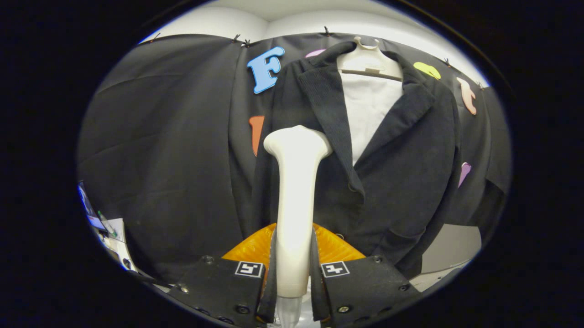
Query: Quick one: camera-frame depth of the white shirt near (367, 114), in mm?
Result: Its depth is about 213 mm.
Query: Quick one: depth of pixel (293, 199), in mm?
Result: Its depth is about 124 mm.
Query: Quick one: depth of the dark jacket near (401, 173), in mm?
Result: Its depth is about 193 mm.
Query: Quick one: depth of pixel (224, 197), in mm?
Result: Its depth is about 893 mm.
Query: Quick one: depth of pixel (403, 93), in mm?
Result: Its depth is about 169 mm.
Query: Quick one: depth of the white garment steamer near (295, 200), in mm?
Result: Its depth is about 124 mm.
